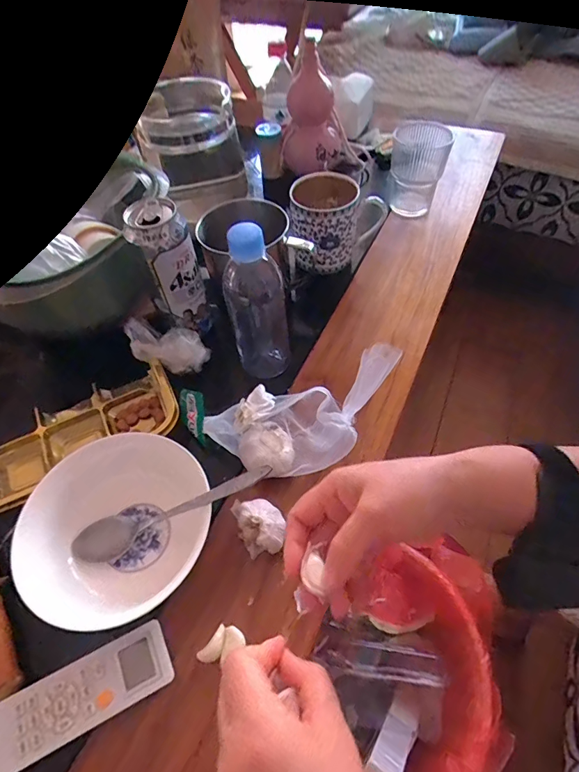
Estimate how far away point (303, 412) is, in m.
0.402
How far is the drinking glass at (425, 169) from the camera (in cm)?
65.8
